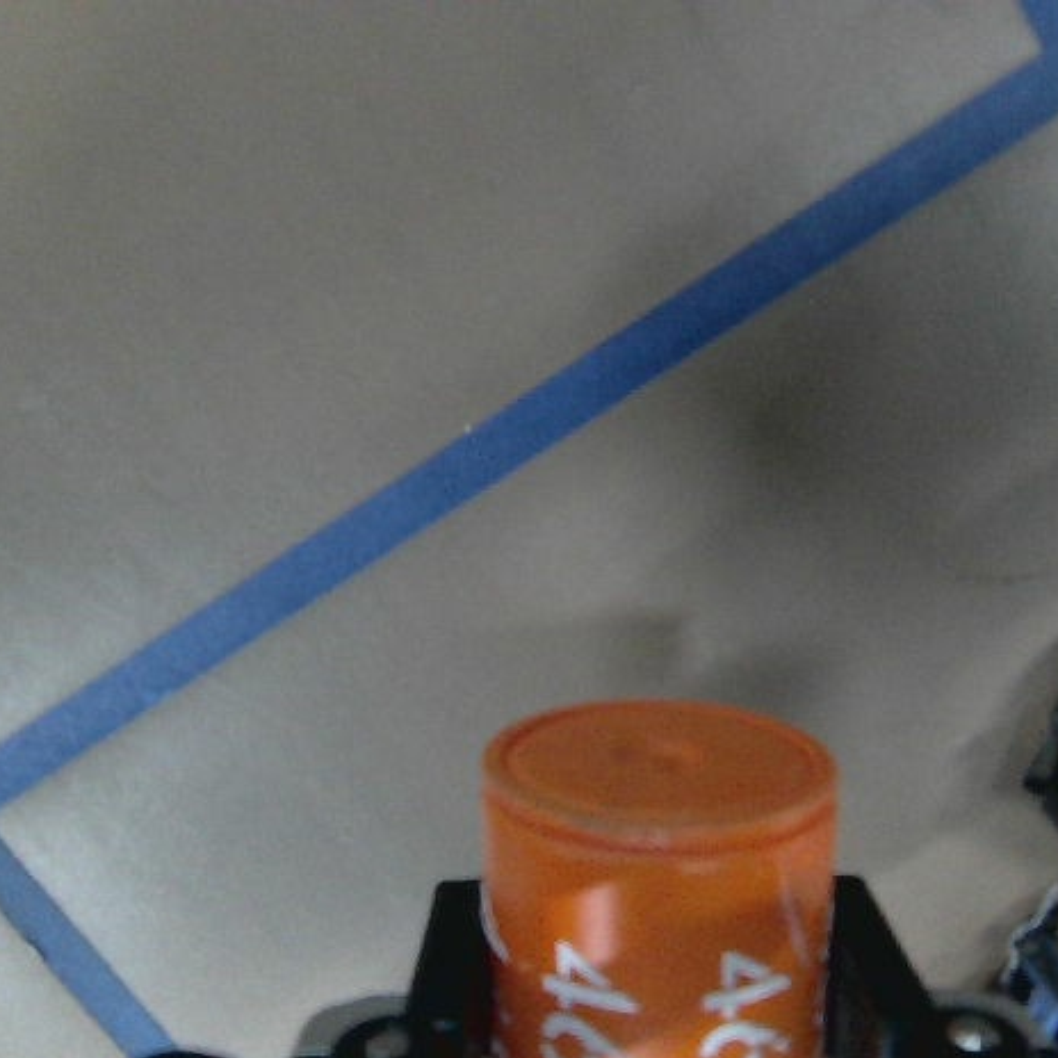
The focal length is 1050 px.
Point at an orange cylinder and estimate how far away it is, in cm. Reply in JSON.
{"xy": [660, 833], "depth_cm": 12.1}
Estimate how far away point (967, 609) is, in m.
0.193
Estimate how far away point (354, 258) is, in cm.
17.7
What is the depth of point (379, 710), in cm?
19.6
